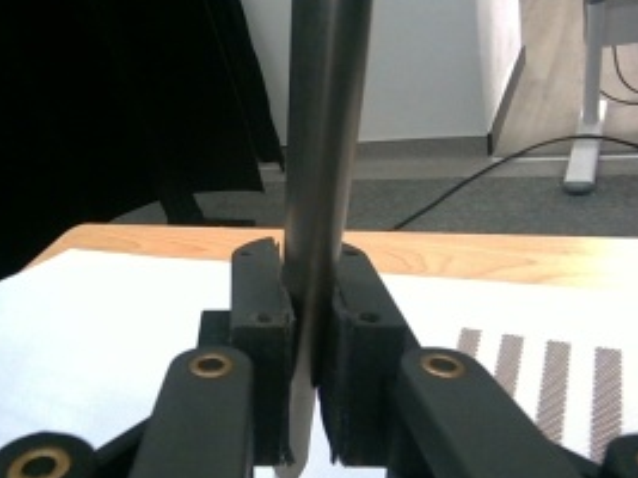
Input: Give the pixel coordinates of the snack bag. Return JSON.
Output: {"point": null}
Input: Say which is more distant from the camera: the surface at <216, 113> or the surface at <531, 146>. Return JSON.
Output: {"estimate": "surface at <531, 146>"}
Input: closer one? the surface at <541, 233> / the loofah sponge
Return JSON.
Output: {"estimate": null}
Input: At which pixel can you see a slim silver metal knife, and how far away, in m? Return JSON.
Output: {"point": [323, 146], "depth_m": 0.07}
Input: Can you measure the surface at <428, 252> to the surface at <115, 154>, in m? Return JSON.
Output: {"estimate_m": 1.40}
